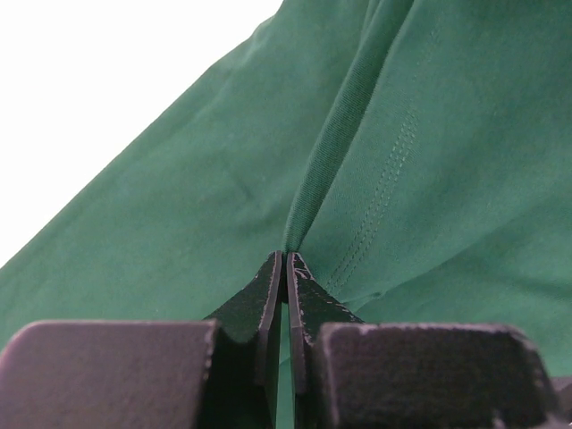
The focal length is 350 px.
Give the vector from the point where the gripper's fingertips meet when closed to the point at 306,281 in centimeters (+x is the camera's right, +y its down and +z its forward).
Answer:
(0.7, 0.2, -4.1)

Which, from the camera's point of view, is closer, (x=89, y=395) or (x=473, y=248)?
(x=89, y=395)

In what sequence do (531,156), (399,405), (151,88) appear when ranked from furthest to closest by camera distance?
(151,88)
(531,156)
(399,405)

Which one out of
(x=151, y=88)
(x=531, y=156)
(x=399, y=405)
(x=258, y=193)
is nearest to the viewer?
(x=399, y=405)

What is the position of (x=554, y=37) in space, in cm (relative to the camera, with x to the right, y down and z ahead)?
(9.8, -6.7, 12.8)

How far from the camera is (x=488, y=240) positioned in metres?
0.142

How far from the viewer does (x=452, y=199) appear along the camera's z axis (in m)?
0.135

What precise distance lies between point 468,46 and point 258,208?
11.0 cm

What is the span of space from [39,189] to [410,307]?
23.2 cm

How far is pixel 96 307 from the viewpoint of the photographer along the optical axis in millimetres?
203

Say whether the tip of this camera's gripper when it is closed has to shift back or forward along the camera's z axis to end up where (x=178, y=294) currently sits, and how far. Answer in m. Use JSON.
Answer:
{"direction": "forward", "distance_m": 0.039}

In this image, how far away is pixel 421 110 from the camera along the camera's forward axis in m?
0.134

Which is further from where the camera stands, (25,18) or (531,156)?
(25,18)

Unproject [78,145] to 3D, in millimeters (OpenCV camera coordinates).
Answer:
(-131, -47, 216)

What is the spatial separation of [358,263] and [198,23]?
0.160 metres

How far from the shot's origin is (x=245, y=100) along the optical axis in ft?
0.575

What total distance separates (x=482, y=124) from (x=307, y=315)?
0.340 feet

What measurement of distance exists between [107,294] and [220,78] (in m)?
0.137

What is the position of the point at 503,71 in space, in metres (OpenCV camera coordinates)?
(0.081, -0.056, 0.130)

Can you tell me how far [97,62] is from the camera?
0.215 meters

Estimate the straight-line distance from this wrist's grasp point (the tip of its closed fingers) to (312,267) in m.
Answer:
0.013

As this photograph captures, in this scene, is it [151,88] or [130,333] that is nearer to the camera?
[130,333]

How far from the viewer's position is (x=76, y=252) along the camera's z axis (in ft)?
0.681

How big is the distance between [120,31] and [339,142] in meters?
0.163

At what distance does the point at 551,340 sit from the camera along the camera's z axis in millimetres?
137

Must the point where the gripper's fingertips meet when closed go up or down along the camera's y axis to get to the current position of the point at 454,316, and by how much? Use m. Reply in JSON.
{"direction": "down", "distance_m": 0.024}

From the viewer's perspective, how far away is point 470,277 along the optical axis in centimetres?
14.6
